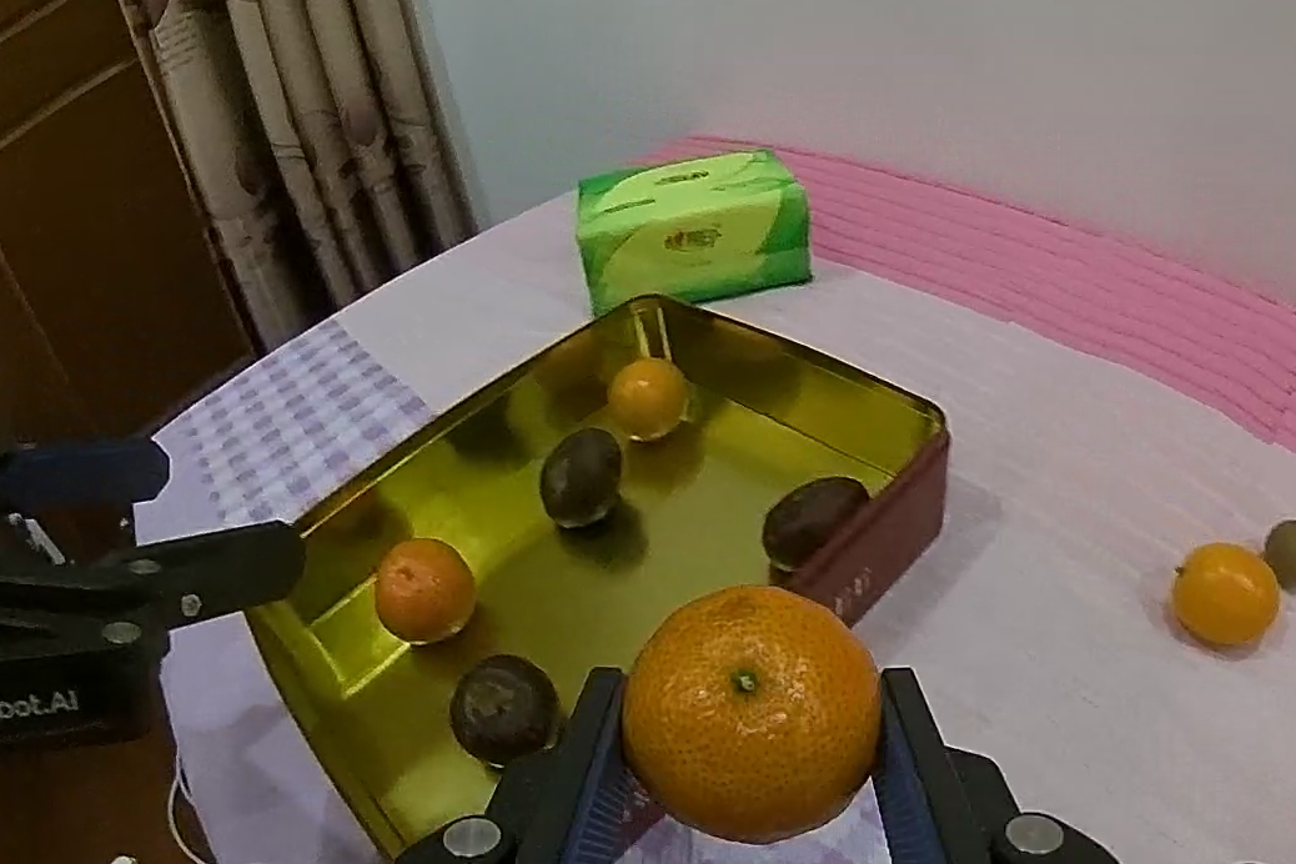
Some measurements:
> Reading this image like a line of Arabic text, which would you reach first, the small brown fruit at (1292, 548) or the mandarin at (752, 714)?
the small brown fruit
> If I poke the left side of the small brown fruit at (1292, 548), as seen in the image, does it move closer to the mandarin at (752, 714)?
no
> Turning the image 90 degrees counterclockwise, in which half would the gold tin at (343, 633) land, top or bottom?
bottom
